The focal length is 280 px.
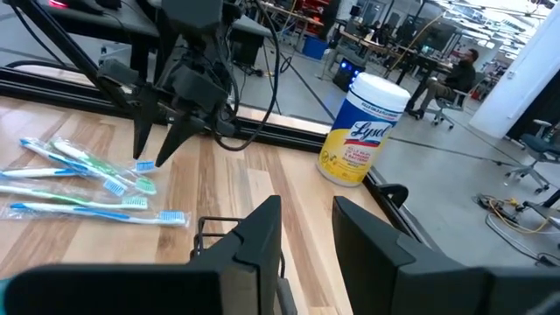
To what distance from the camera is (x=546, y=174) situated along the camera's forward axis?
4052 mm

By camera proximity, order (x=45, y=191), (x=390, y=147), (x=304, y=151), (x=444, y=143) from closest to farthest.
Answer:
(x=45, y=191) → (x=304, y=151) → (x=390, y=147) → (x=444, y=143)

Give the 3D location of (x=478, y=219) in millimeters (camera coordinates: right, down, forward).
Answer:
(1902, 579, 2698)

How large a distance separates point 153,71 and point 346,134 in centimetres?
75.7

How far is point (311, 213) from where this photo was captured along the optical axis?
0.487 metres

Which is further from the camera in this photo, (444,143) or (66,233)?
(444,143)

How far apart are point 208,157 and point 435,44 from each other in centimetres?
541.3

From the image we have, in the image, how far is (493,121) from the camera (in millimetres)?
5189

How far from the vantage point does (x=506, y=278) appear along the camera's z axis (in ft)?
0.113

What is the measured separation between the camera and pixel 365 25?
4.982 m

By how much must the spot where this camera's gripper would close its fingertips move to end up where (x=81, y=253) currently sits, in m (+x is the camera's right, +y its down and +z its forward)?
(-0.222, 0.082, 0.190)

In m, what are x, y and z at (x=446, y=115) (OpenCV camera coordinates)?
(3.303, -0.870, 5.585)

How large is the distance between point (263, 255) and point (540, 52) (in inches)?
256.13

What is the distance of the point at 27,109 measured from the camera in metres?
0.468

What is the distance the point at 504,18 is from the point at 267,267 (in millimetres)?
6654

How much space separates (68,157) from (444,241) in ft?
8.172

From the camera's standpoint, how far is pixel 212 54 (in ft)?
1.219

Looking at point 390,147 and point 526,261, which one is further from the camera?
point 390,147

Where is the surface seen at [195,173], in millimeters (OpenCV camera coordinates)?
(-141, 25, 474)

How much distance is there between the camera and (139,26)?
860mm

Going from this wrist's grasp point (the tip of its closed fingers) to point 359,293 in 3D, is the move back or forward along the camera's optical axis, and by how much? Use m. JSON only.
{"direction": "back", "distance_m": 0.030}

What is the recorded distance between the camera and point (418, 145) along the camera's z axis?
4002mm

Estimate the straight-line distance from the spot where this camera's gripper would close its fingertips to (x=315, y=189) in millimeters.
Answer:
448

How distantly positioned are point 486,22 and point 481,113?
1593mm

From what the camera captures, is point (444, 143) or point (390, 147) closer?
point (390, 147)

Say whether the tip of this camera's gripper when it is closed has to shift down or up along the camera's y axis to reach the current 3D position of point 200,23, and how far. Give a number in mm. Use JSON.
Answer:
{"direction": "up", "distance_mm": 167}

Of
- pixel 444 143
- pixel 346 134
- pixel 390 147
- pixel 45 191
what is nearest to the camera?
pixel 45 191
